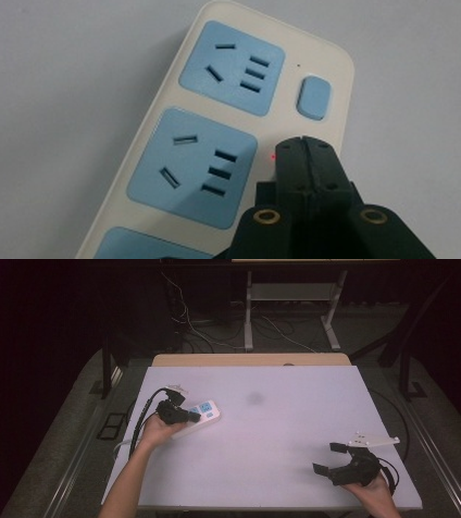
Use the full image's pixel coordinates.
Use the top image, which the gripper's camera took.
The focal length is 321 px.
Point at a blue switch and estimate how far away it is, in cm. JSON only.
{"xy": [314, 97], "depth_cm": 12.6}
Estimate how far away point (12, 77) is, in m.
0.128
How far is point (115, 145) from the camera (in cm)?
13.0
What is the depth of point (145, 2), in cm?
15.7
